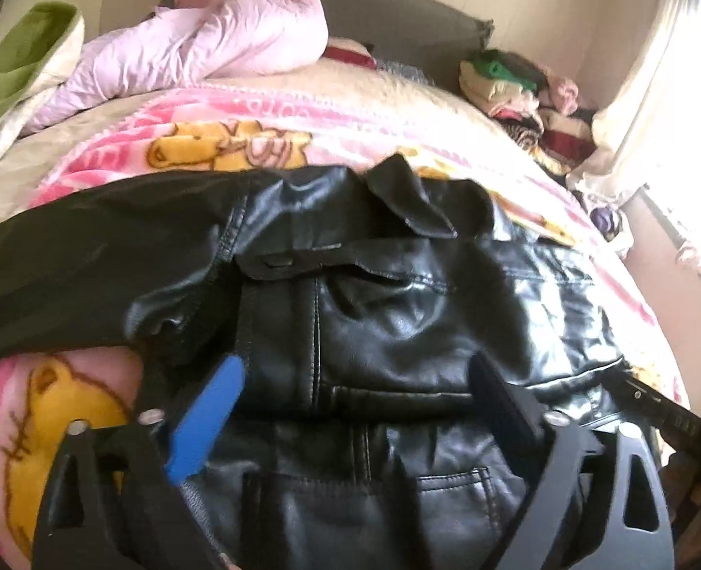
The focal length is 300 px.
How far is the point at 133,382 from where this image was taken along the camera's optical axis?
0.129 m

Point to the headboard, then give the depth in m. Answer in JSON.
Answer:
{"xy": [401, 22], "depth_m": 1.241}

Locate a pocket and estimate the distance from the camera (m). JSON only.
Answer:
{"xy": [455, 496], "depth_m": 0.123}

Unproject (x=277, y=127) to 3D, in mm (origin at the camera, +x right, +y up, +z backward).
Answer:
(-104, 223, -374)

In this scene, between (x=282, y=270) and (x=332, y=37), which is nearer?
(x=282, y=270)

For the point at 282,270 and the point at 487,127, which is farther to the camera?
the point at 487,127

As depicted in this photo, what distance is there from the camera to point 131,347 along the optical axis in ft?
0.452

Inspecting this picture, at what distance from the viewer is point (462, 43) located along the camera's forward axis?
1.316 m

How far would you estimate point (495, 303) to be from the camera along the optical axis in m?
0.217

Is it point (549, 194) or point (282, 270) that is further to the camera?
point (549, 194)

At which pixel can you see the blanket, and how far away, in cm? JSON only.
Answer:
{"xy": [237, 138], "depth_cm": 30.4}

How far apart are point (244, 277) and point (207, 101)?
42.0 centimetres

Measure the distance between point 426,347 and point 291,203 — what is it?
148 millimetres

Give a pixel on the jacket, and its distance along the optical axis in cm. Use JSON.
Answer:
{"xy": [401, 317], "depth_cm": 18.8}

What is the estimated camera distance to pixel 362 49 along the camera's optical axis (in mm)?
1276

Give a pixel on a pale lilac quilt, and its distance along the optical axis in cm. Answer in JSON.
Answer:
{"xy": [198, 56], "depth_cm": 46.2}

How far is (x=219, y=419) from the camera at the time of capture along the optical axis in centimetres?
8.5

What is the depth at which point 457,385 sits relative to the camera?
16.4 centimetres

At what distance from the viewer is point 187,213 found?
0.182m

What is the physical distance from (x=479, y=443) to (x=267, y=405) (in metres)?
0.127

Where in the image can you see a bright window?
(691, 89)

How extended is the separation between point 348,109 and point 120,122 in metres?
0.433

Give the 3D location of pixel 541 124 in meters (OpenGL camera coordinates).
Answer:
(1.060, 0.882, -1.221)
